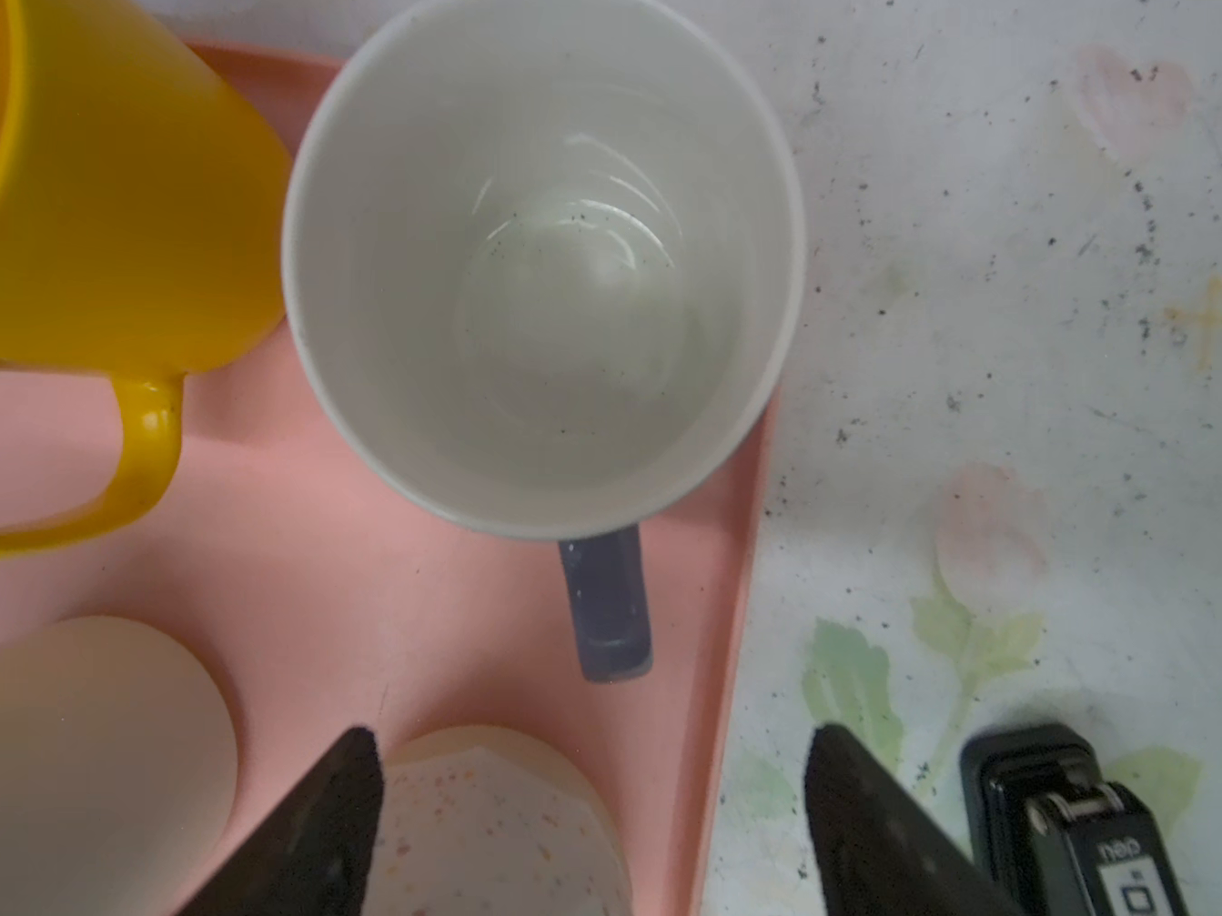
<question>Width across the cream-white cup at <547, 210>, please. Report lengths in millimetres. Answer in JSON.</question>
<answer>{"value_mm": 84}</answer>
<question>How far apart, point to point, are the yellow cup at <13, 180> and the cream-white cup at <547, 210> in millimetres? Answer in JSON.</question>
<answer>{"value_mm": 115}</answer>
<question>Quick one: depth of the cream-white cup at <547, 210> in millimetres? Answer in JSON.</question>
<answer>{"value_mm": 177}</answer>
